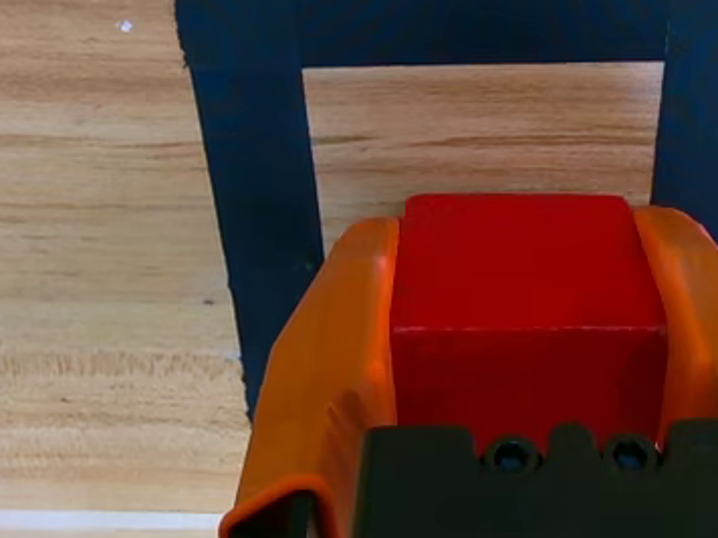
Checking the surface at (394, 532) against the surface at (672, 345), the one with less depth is the surface at (394, 532).
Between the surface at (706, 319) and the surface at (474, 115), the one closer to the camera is the surface at (706, 319).
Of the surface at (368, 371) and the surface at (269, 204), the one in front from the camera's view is the surface at (368, 371).
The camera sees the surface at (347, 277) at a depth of 5 inches.
